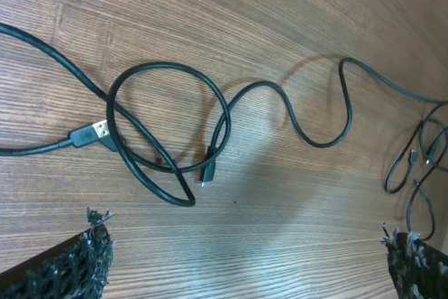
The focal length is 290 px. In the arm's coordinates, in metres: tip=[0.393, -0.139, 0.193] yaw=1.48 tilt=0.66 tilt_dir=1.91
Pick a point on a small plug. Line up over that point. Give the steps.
Small plug: at (206, 172)
Going straight down, the gripper lands at: (127, 146)
Offset right in the picture ≈ 0.083 m
Offset up in the picture ≈ -0.043 m
Picture right, in the arm's axes = (cos(yaw), sin(yaw)) = (cos(1.48), sin(1.48)) = (0.091, 0.996)
Picture up, in the arm's axes = (-sin(yaw), cos(yaw)) = (-0.996, 0.091)
Move = offset right · picture right + offset up · picture up = 0.083 · (0.091, 0.996) + (-0.043) · (-0.996, 0.091) = (0.050, 0.079) m
Goal = tip + move = (0.393, -0.139) + (0.050, 0.079) = (0.443, -0.060) m
Length of the move = √(0.050² + 0.079²) = 0.093 m
Lined up to begin with (within 0.02 m)? 0.093 ≥ 0.02, so no
